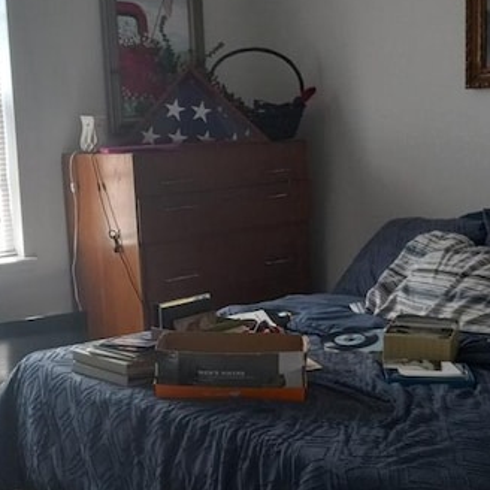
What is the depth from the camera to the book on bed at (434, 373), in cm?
248.8
